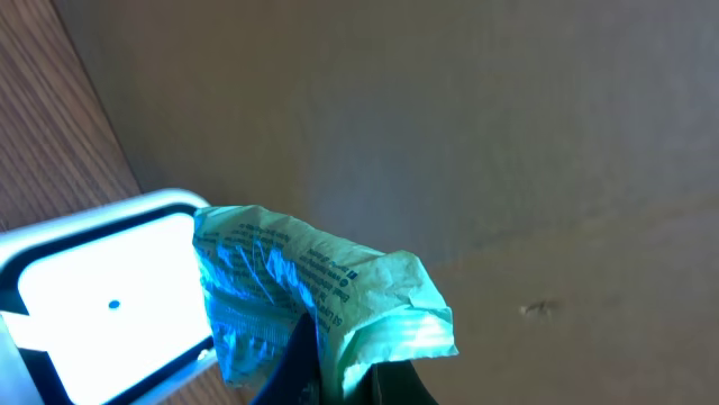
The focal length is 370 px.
> What depth does the camera see the spot at <79, 362> at? Answer in millimeters.
138
> I need to know: is the spot at <574, 271> over 87 mm from the camera?
yes
> Which object, the spot at <612, 20> or the spot at <345, 47>, has more distance to the camera?
spot at <345, 47>
> Range to the spot at <502, 216>? Answer in millimeters.
193
> I want to know how far the spot at <140, 59> is from the camera. Answer in millimeters.
256
> The spot at <140, 59> and the spot at <79, 362>: distance? Answer in millimeters.
206
> Let me know the depth of the spot at <598, 363>. Answer in millimeters.
192
